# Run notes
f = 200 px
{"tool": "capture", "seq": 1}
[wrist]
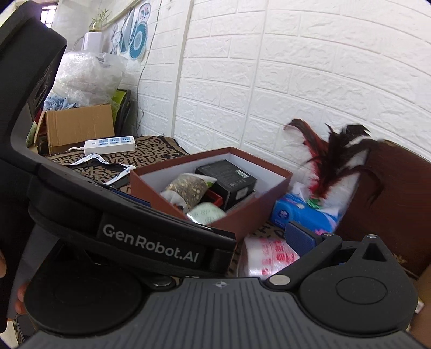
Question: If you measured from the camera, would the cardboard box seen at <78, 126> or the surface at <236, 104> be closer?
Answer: surface at <236, 104>

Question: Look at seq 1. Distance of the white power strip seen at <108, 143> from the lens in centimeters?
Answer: 60.5

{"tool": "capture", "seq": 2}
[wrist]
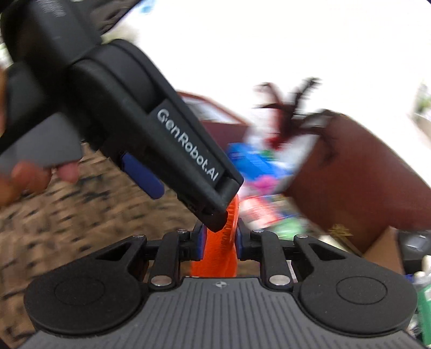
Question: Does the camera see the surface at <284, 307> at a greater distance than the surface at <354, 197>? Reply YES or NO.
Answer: NO

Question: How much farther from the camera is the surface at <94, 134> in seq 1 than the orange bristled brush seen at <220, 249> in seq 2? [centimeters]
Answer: 63.6

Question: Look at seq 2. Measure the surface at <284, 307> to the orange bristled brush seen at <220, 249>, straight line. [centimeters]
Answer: 7.9

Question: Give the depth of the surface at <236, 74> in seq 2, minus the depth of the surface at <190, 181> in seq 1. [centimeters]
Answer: 16.4

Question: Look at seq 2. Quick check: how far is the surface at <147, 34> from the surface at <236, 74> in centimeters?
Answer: 62.3

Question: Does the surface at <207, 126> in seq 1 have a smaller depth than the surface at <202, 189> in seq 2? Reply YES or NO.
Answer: NO

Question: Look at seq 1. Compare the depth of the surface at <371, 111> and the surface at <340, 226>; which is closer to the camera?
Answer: surface at <371, 111>

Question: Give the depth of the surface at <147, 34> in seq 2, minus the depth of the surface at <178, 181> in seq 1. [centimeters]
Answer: 41.3

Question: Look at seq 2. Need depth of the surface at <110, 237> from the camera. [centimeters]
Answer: 19.5

